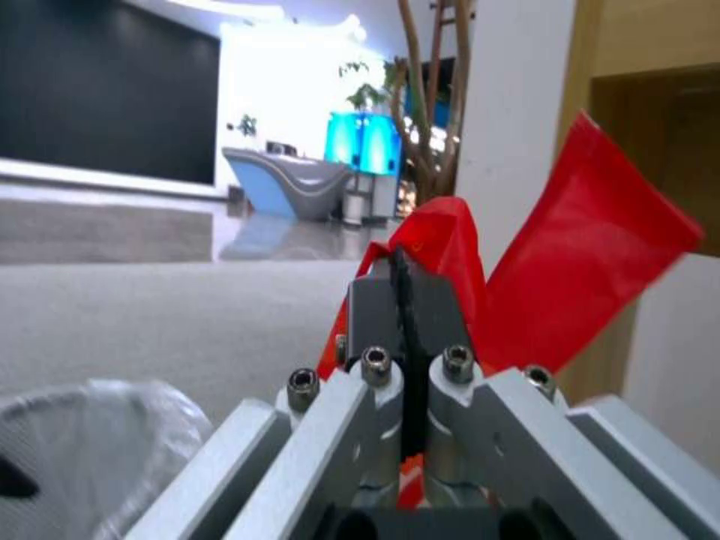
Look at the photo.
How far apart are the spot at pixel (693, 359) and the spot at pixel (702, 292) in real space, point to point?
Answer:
0.111 m
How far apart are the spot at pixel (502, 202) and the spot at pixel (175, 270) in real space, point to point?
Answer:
2.160 m
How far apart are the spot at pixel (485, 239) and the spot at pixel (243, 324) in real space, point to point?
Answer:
1.210 m
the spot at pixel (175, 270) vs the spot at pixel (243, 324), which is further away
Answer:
the spot at pixel (175, 270)
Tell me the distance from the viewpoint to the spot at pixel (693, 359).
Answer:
0.778 m
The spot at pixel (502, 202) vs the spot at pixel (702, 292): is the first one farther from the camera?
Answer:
yes
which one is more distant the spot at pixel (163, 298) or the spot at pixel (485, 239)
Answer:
the spot at pixel (163, 298)
